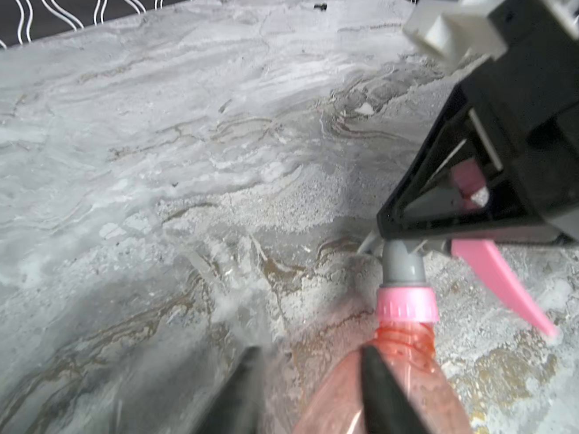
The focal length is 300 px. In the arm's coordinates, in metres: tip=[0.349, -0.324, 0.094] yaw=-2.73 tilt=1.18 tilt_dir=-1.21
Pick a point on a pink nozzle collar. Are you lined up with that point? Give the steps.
Pink nozzle collar: at (404, 304)
Spot straight below the gripper: (296, 404)
Offset right in the image ≈ 0.049 m
Offset up in the image ≈ 0.034 m
Image right, in the arm's axes = (cos(yaw), sin(yaw)) = (cos(-2.73), sin(-2.73)) = (-0.916, -0.400)
Image up, in the arm's axes = (-sin(yaw), cos(yaw)) = (0.400, -0.916)
Move = offset right × image right + offset up × image up = 0.049 × (-0.916, -0.400) + 0.034 × (0.400, -0.916) = (-0.031, -0.051) m
Target = tip + move = (0.349, -0.324) + (-0.031, -0.051) = (0.318, -0.375) m
Distance to move = √((-0.031)² + (-0.051)²) = 0.060 m
Lined up (within 0.02 m)? 0.060 ≥ 0.02, so no
